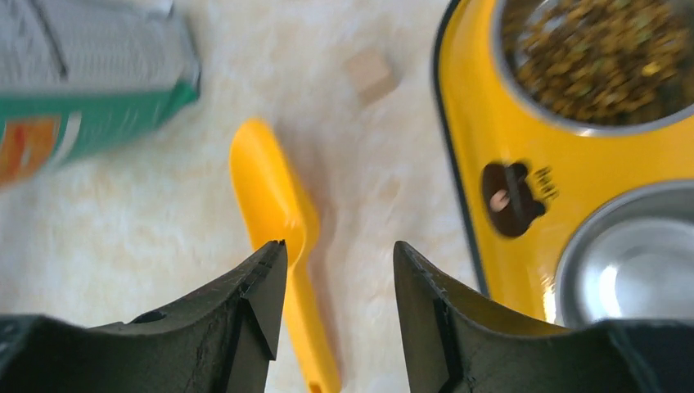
Measure the sideways offset of the yellow scoop from the jaws.
(A) 0.050 meters to the left
(B) 0.050 meters to the right
A
How far ahead of the fingertips, along the gripper's axis, is the wooden cube?
(A) 0.166 meters
(B) 0.117 meters
(C) 0.334 meters
(D) 0.236 meters
A
How far in front of the end effector tip, along its axis, is the yellow scoop?
(A) 0.094 meters
(B) 0.160 meters
A
